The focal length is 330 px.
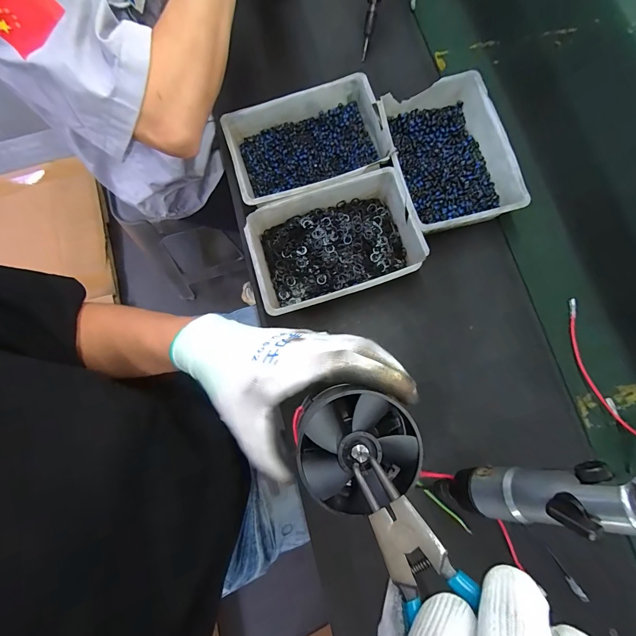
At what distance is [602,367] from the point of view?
426mm

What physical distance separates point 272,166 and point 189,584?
494 millimetres

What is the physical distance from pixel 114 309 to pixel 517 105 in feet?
2.231

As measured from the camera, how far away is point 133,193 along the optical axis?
631mm

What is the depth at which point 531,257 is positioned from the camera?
1.472 ft

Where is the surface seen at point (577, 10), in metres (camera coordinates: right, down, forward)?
(0.416, -0.494, 0.548)

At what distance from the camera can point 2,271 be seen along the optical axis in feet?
0.950

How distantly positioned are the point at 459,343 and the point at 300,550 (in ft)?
3.289

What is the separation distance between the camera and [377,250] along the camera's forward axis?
0.437m

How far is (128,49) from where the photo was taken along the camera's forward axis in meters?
0.303

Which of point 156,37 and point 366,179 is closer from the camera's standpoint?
point 156,37

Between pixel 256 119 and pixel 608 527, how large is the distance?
546mm

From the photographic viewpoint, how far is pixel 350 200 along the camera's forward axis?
0.450m

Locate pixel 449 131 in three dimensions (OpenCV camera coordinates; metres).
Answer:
(0.187, -0.268, 0.482)

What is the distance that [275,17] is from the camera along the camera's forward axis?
0.594 meters

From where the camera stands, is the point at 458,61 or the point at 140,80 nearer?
the point at 140,80

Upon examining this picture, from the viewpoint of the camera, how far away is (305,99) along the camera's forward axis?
0.460m

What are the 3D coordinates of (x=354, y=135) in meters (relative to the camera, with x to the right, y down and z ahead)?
(0.051, -0.263, 0.478)

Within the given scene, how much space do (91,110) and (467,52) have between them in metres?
0.555

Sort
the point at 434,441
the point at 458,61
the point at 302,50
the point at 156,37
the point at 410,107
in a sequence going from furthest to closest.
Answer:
the point at 302,50 → the point at 458,61 → the point at 410,107 → the point at 434,441 → the point at 156,37

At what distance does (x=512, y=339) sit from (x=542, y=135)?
1.266ft

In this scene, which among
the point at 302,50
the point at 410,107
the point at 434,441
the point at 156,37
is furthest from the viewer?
the point at 302,50

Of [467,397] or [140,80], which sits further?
[467,397]
